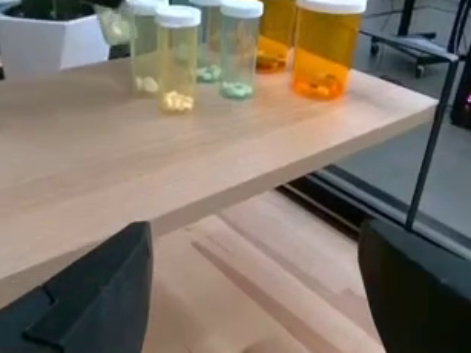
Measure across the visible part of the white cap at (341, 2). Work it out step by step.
True size ≈ 4.4 cm
Edge pixels: (298, 2), (365, 2)
Size in the image = 365 − 298 = 67 px
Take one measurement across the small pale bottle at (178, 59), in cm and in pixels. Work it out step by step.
True size ≈ 6.3 cm
Edge pixels: (178, 6), (178, 112)
Size in the image = 112 − 6 = 106 px
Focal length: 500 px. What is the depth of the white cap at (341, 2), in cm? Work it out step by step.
Depth = focal length × true size / size in the image = 500 × 4.4 / 67 = 32.8 cm
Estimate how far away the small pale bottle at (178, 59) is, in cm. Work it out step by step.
Depth = focal length × true size / size in the image = 500 × 6.3 / 106 = 29.7 cm
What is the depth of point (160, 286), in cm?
38.3
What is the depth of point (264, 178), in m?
0.251
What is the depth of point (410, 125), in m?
0.330
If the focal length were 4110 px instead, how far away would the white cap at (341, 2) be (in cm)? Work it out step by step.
Depth = focal length × true size / size in the image = 4110 × 4.4 / 67 = 269.9 cm
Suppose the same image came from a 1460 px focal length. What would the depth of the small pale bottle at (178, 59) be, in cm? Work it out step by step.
Depth = focal length × true size / size in the image = 1460 × 6.3 / 106 = 86.8 cm
